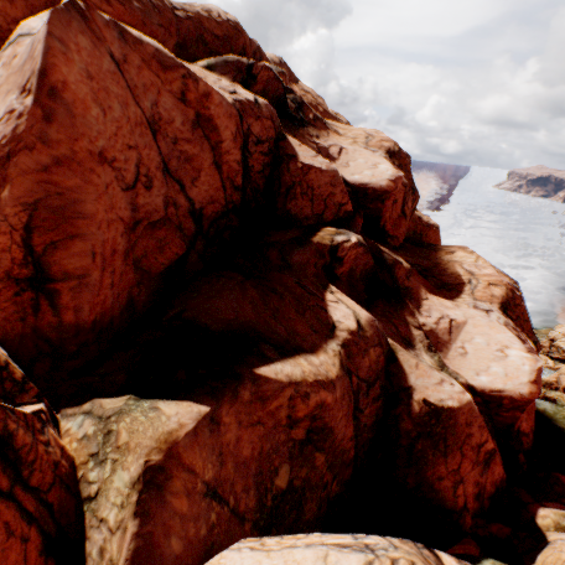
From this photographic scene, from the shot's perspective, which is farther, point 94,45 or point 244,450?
point 94,45

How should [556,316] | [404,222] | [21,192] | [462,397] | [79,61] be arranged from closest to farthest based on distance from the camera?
[21,192], [79,61], [462,397], [404,222], [556,316]

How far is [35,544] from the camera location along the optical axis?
6867 mm

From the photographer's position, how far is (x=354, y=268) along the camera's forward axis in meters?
23.2

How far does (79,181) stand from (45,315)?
455 centimetres

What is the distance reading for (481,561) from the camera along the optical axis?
53.8ft

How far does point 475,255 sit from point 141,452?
29788 mm

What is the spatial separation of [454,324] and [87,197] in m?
20.9

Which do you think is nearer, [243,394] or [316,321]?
[243,394]

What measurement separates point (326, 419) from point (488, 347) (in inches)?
547

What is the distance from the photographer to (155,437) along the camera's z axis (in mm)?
8846

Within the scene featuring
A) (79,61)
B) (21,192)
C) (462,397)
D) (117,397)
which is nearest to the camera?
(117,397)

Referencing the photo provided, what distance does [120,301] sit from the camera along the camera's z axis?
584 inches

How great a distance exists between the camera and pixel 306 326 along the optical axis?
17288mm

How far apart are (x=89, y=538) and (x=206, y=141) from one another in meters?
17.8

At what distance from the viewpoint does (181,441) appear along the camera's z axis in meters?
9.12

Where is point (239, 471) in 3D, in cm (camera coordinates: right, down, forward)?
(-118, 525, 1086)

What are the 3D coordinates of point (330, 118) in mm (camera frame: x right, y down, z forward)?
(5597, -19035, 46622)

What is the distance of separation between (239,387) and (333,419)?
184 inches

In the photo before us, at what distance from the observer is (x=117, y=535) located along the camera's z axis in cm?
750

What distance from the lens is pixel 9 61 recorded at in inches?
574

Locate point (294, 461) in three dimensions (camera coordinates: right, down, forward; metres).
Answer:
(0.41, 6.14, 13.39)

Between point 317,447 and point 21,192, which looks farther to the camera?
point 317,447
